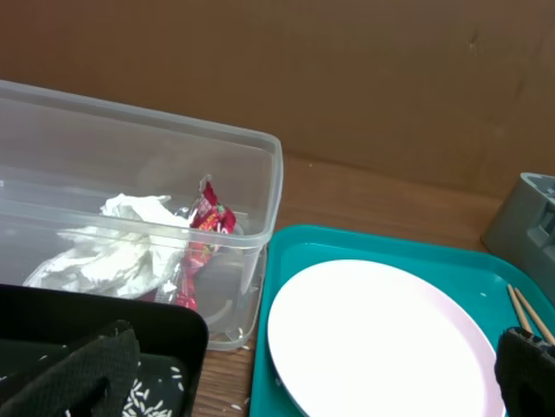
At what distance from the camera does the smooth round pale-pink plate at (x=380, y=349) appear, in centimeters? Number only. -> 30.4
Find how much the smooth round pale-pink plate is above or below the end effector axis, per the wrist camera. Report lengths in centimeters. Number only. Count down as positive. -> 16.3
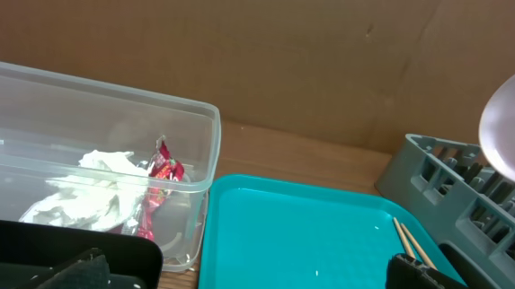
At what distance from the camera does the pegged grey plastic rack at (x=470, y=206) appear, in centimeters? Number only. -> 35.3
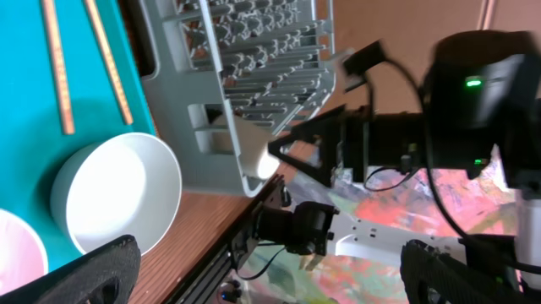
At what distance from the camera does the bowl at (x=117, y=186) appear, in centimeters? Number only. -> 28.2
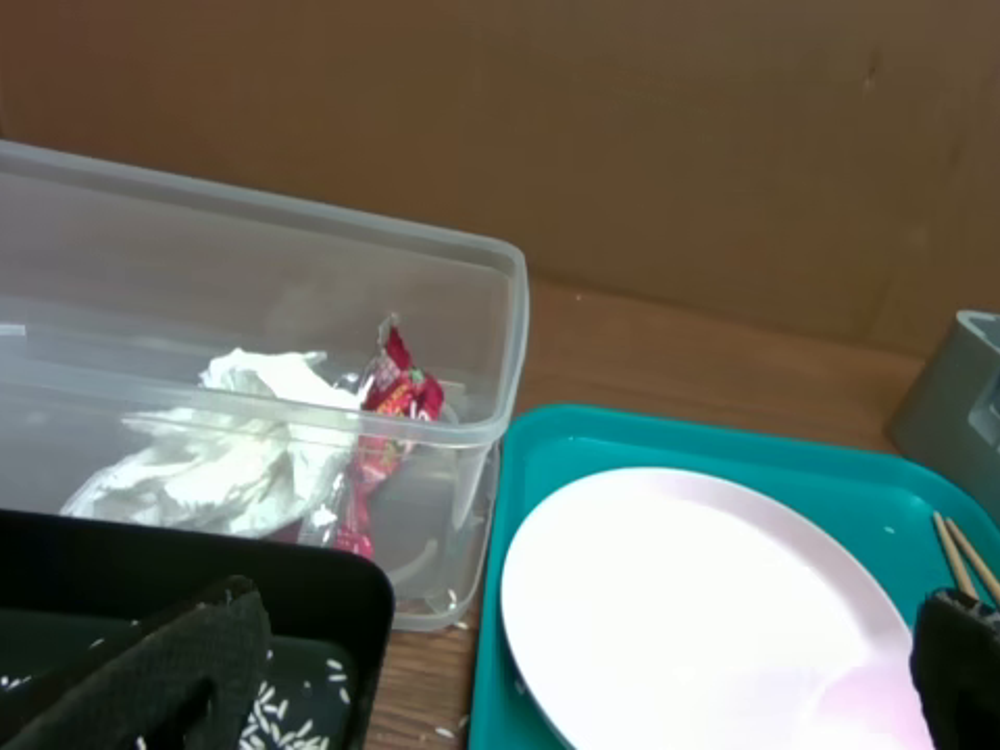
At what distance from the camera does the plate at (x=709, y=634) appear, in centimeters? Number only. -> 30.2
